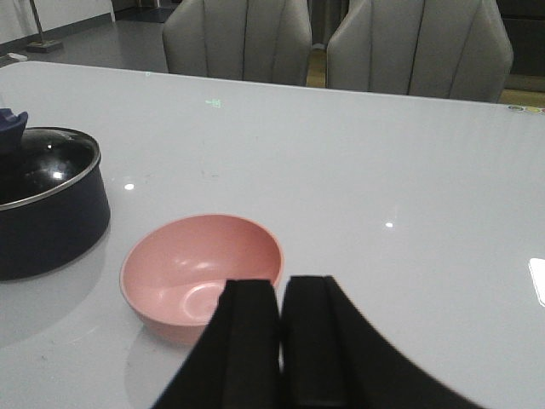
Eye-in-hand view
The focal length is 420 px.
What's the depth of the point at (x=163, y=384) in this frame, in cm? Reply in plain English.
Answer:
From where the picture was taken, the point at (x=163, y=384) is about 32.3 cm away.
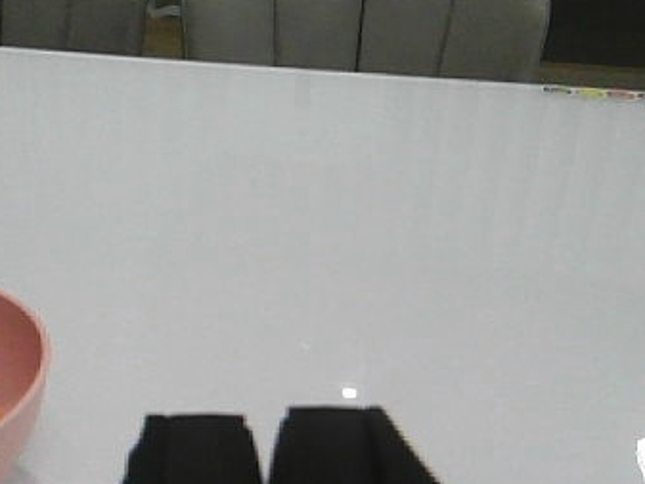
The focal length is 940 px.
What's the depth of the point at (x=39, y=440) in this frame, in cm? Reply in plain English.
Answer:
From where the picture was taken, the point at (x=39, y=440) is about 38.5 cm away.
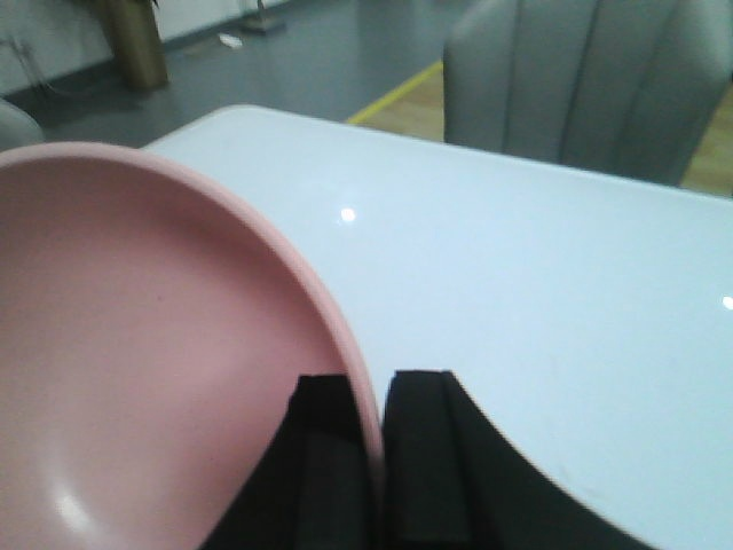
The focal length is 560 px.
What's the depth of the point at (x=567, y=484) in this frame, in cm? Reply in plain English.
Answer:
From where the picture was taken, the point at (x=567, y=484) is about 35.7 cm away.
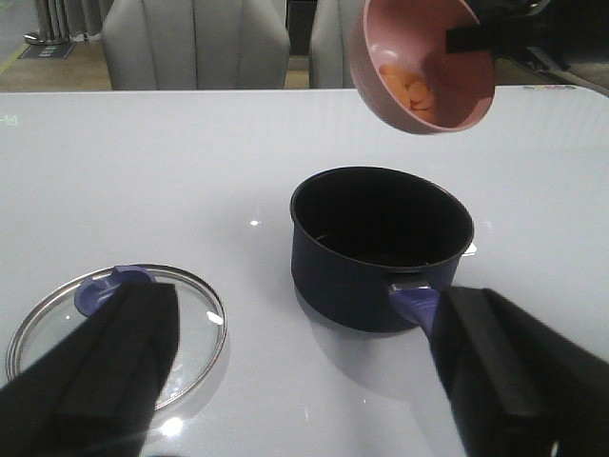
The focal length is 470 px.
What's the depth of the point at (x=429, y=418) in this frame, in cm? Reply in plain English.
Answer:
From where the picture was taken, the point at (x=429, y=418) is about 36.0 cm away.
